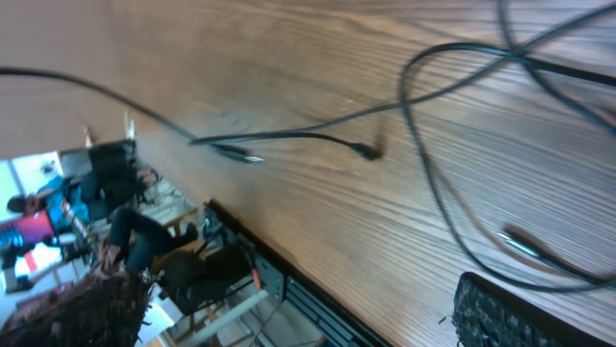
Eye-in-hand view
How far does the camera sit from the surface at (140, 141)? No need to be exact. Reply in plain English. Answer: The camera depth at the surface at (140, 141) is 86 centimeters.
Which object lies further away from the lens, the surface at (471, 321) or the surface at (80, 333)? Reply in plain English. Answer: Between the surface at (80, 333) and the surface at (471, 321), the one that lies farther from the camera is the surface at (471, 321).
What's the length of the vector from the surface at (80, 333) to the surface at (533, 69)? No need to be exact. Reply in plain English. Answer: As the crow flies, the surface at (80, 333) to the surface at (533, 69) is 28 centimeters.
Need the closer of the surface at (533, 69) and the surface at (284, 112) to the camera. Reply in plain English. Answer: Comparing the surface at (533, 69) with the surface at (284, 112), the nearer to the camera is the surface at (533, 69).
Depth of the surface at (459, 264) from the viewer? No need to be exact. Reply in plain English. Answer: The estimated depth of the surface at (459, 264) from the camera is 30 centimeters.
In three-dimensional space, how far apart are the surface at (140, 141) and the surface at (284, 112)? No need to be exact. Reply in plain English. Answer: The Euclidean distance from the surface at (140, 141) to the surface at (284, 112) measures 62 centimeters.
